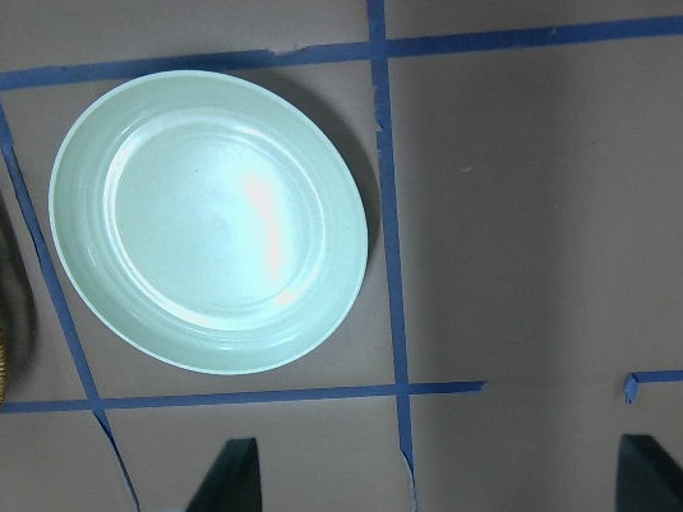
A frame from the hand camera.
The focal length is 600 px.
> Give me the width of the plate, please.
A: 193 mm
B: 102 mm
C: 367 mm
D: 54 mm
A
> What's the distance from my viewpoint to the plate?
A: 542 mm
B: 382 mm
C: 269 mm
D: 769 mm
B
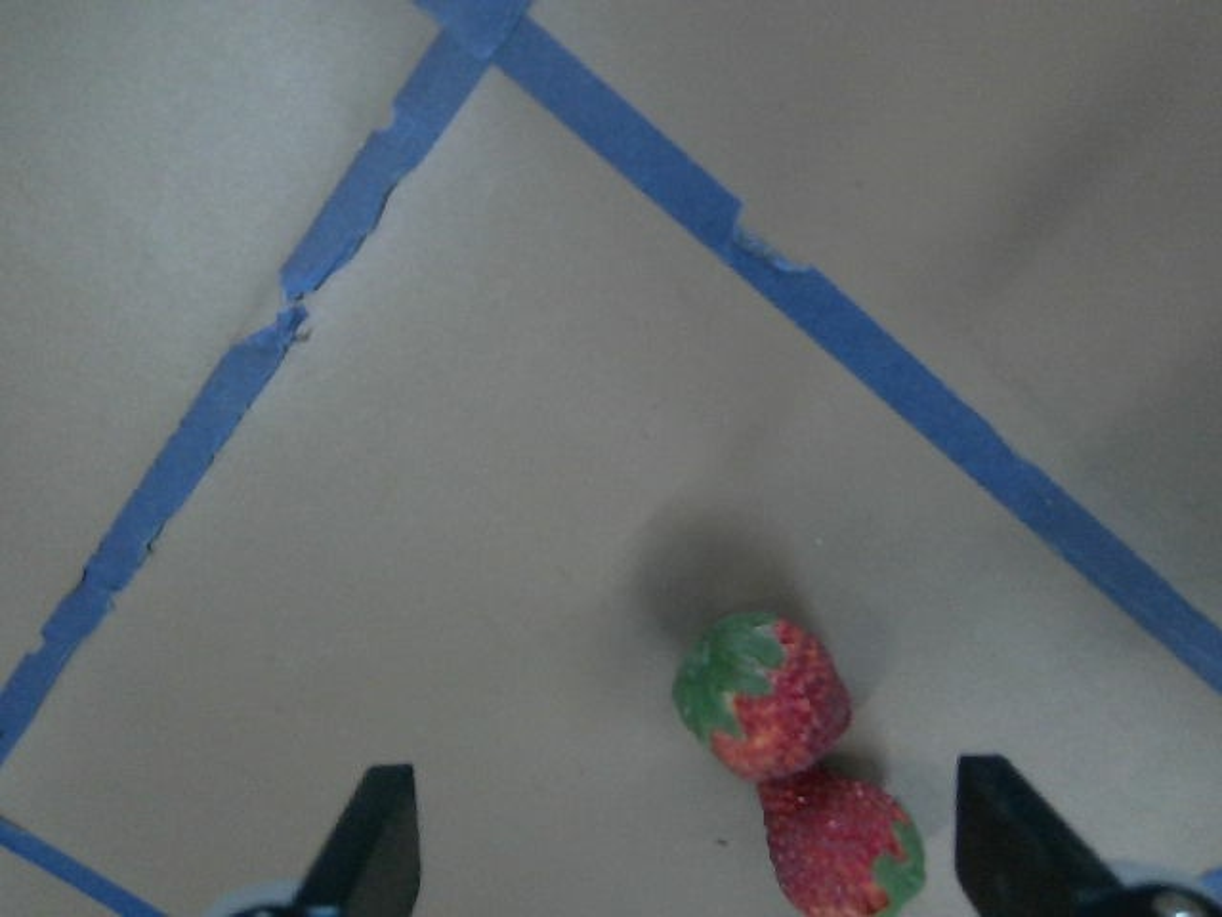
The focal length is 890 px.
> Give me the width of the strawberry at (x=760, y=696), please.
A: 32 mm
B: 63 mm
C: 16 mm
A
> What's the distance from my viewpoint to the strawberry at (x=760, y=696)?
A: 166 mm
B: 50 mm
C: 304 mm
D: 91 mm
A
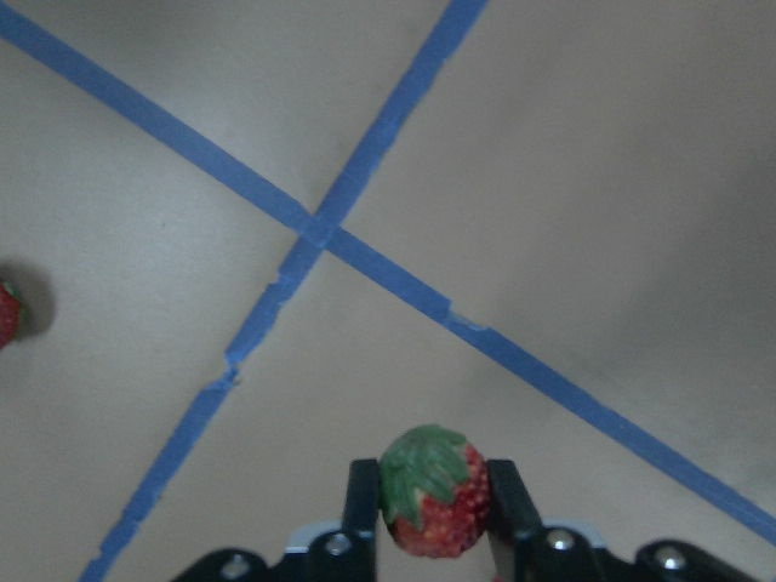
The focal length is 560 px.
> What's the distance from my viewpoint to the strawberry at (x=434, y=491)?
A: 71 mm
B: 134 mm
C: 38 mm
B
